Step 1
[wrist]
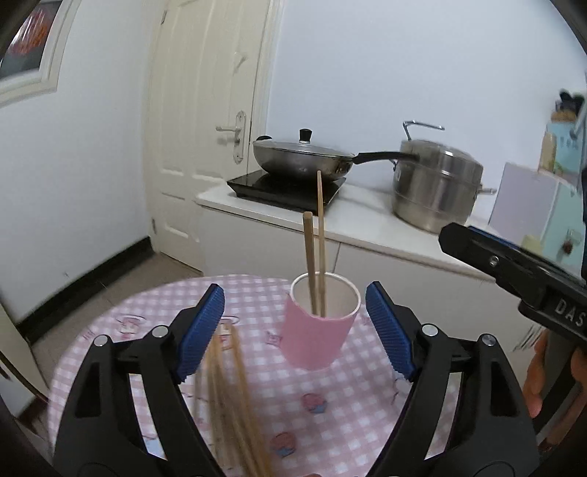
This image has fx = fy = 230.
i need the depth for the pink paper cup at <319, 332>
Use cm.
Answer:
Around 21 cm.
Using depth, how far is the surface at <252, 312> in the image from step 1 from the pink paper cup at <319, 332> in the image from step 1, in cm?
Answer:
It comes to 15 cm.
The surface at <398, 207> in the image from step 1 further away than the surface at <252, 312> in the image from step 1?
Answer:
yep
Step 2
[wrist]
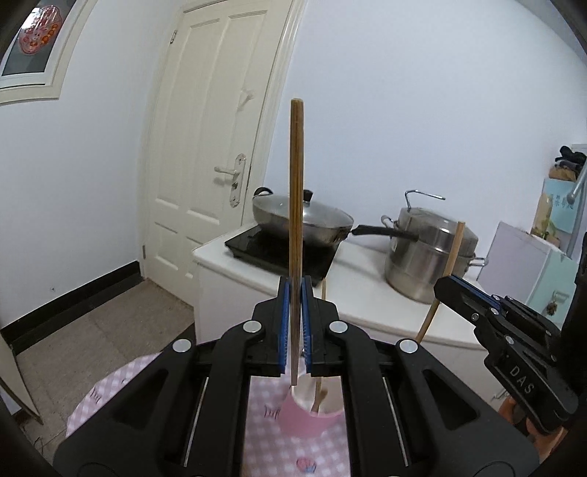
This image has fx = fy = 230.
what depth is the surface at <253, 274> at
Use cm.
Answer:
Its depth is about 55 cm.
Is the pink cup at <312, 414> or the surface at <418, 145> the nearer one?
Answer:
Going with the pink cup at <312, 414>.
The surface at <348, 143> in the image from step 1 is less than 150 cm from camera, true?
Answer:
yep
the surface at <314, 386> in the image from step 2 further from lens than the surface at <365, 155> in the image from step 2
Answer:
nope
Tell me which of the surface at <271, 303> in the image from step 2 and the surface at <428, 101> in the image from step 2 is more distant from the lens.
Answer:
The surface at <428, 101> in the image from step 2, I'd say.
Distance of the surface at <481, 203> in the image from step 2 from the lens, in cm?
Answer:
Depth: 72 cm.
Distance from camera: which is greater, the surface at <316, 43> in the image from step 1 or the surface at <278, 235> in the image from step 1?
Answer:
The surface at <316, 43> in the image from step 1 sits farther back.
